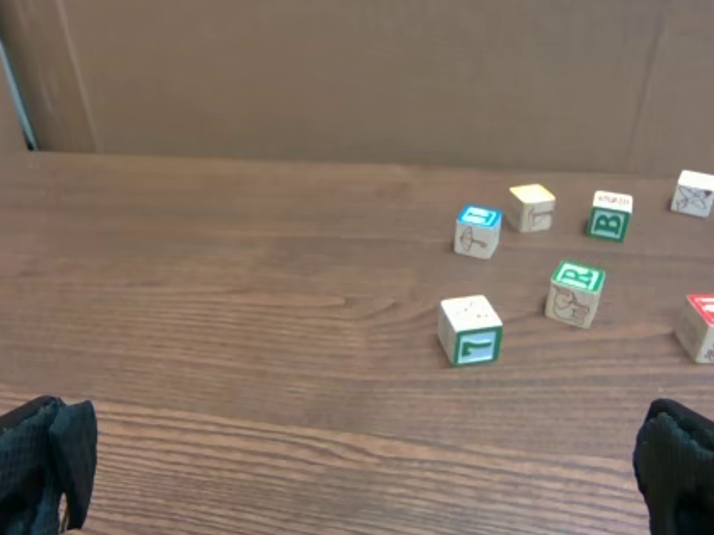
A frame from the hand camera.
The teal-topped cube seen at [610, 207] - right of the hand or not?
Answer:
yes
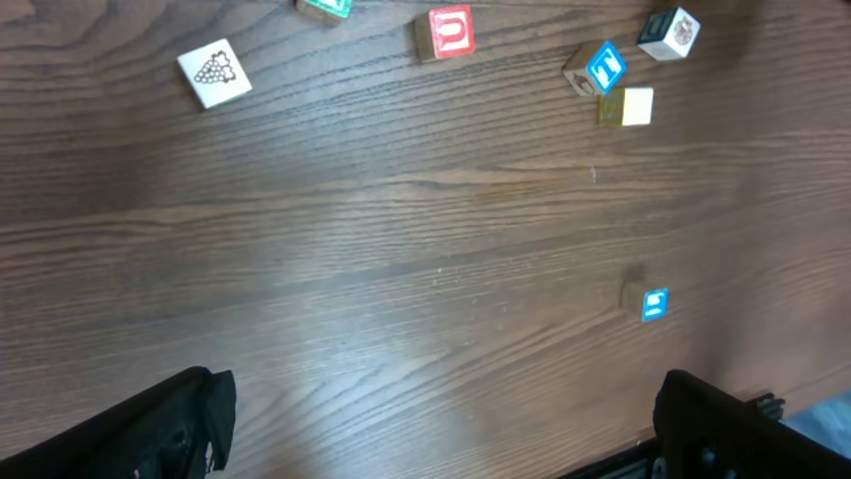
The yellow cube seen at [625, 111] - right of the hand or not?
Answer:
yes
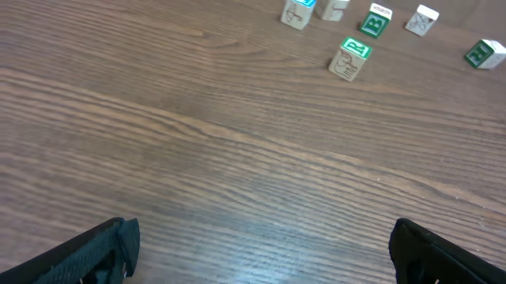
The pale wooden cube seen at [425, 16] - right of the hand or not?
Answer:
yes
